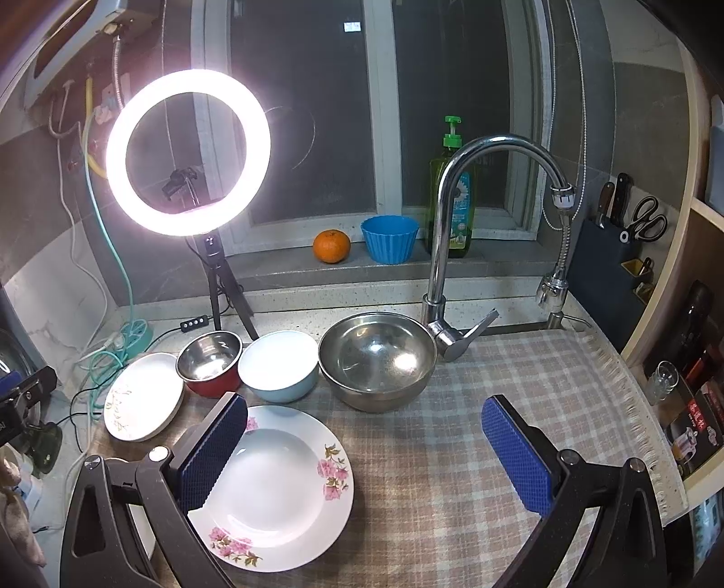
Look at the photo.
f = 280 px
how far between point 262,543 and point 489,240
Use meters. 0.768 m
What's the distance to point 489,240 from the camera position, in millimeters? 663 mm
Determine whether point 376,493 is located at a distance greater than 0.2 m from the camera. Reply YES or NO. YES
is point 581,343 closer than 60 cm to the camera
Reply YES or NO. YES
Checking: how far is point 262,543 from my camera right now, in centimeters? 20.6 cm
